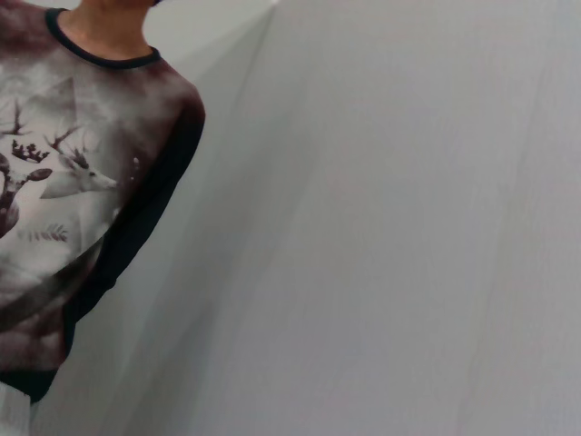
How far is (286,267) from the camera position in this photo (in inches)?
34.68

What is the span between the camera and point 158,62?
2.883 ft

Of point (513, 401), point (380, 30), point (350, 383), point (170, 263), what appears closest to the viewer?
point (513, 401)

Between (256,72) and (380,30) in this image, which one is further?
(256,72)

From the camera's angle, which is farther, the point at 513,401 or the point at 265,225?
the point at 265,225

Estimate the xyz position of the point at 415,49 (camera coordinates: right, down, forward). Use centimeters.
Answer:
(17.6, -25.2, 82.0)

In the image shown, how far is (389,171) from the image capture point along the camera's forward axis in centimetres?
75.3

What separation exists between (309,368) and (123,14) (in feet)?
1.924

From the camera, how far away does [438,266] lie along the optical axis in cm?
61.8

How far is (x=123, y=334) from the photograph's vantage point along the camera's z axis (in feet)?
4.029

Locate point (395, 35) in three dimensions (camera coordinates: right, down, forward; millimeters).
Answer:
(158, -294, 886)

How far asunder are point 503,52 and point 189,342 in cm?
74.6

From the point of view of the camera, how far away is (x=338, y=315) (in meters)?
0.729

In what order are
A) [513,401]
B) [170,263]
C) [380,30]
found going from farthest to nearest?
[170,263] → [380,30] → [513,401]

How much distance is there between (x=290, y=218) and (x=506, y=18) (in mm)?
441

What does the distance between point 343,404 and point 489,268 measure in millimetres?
240

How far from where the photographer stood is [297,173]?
0.977 metres

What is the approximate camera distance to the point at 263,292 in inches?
35.86

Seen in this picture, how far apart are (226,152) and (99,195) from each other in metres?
0.519

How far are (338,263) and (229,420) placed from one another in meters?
0.299

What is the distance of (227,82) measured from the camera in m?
1.502

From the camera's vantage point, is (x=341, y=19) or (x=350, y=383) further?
(x=341, y=19)

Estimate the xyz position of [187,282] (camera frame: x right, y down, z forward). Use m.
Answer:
(-0.236, 0.138, 1.192)
